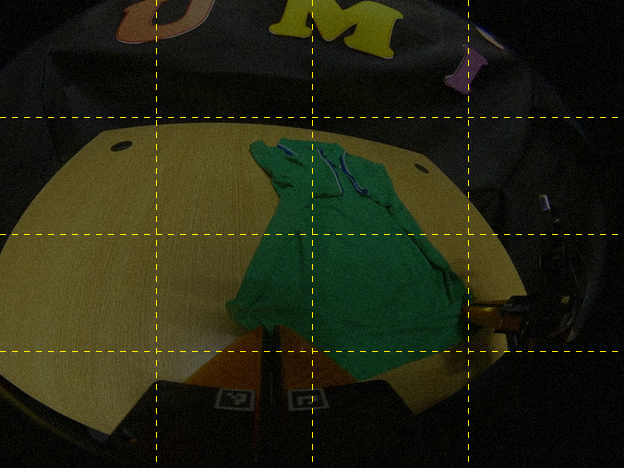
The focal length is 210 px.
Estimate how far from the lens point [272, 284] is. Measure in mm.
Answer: approximately 167 mm
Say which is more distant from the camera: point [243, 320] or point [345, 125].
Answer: point [345, 125]
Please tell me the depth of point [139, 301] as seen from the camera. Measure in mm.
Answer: approximately 118 mm
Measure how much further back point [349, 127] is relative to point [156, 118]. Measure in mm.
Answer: approximately 192 mm
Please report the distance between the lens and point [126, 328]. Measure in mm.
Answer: approximately 99 mm
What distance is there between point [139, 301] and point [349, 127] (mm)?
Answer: approximately 644 mm
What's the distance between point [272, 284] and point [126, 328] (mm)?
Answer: approximately 138 mm
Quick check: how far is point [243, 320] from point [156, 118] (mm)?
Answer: approximately 574 mm
